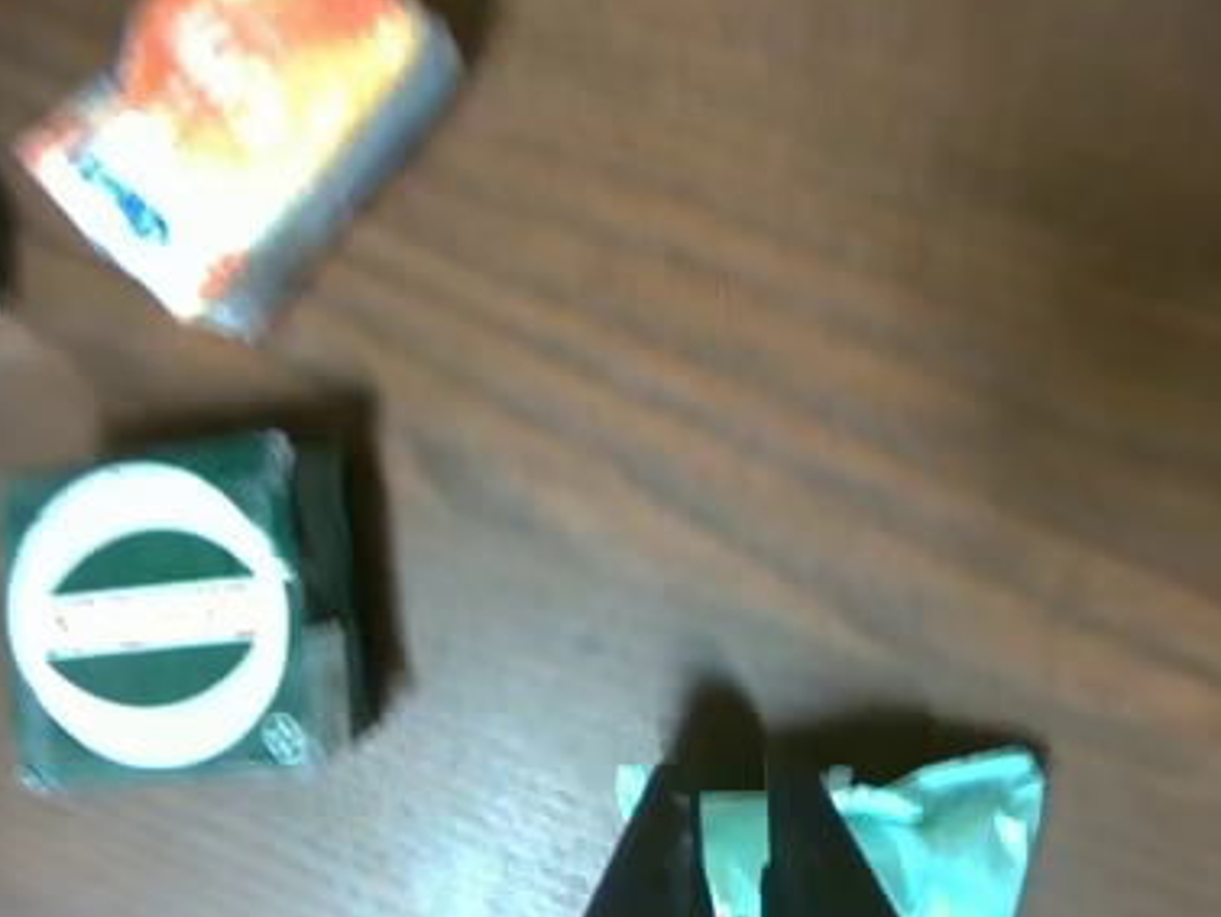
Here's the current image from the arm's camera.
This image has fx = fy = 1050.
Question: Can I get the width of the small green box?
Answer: 6.7 cm

